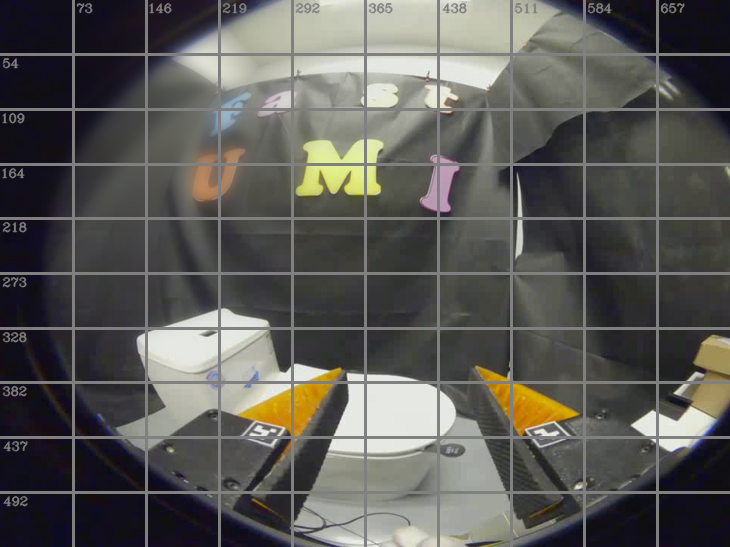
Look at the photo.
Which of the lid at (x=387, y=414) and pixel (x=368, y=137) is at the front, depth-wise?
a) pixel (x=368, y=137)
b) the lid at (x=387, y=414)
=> b)
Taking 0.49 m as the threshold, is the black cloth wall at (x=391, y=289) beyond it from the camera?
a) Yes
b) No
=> a)
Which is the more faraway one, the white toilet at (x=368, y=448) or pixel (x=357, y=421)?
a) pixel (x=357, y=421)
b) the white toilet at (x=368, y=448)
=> a)
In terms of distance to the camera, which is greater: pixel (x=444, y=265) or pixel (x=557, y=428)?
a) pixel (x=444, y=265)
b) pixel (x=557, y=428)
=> a)
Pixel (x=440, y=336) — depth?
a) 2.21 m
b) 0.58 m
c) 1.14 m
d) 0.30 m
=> c)
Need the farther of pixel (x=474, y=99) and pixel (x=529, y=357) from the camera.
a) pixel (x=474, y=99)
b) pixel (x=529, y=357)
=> a)
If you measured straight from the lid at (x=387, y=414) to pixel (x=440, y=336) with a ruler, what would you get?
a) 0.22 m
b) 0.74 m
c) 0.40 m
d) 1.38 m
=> b)
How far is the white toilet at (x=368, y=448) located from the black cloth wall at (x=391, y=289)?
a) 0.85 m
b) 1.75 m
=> a)
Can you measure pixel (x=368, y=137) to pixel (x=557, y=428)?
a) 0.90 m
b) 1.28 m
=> b)
